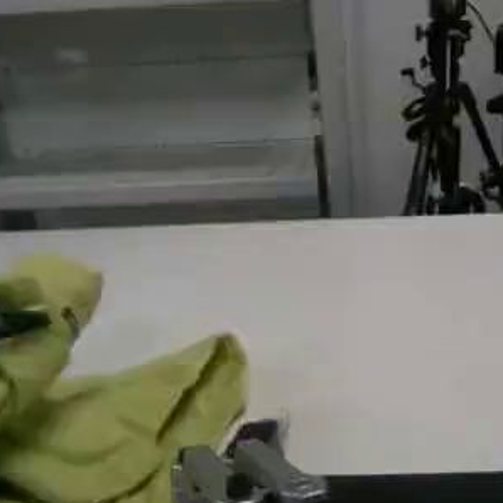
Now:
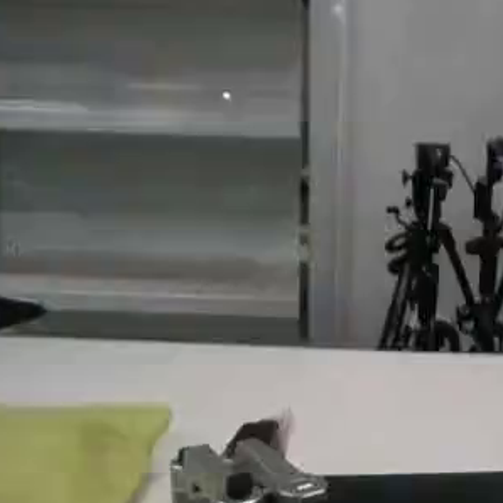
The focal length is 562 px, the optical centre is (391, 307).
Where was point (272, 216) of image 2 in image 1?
[282, 90]
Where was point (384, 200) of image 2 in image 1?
[398, 64]
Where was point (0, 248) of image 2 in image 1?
[13, 150]
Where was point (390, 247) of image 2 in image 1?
[407, 114]
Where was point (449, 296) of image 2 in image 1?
[472, 161]
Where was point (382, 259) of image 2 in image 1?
[400, 126]
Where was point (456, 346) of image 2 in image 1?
[482, 211]
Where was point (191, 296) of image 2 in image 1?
[208, 181]
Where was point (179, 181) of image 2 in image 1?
[180, 60]
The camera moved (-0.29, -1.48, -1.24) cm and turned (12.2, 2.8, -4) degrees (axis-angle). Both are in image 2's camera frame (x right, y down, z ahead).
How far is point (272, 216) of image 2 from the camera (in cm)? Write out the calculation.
Same point in image 1: (282, 90)
Lens distortion: small
Without the rotation = (282, 90) rotated by (-12.2, -2.8, 4) degrees = (271, 210)
Disparity in y = 210 - 216 = -6 px, too small to triangulate
Depth by eye ≈ 147.8 cm
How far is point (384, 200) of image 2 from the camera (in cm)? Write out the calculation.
Same point in image 1: (398, 64)
Lens distortion: small
Without the rotation = (398, 64) rotated by (-12.2, -2.8, 4) degrees = (383, 196)
Disparity in y = 196 - 200 = -4 px, too small to triangulate
Depth by eye ≈ 162.6 cm
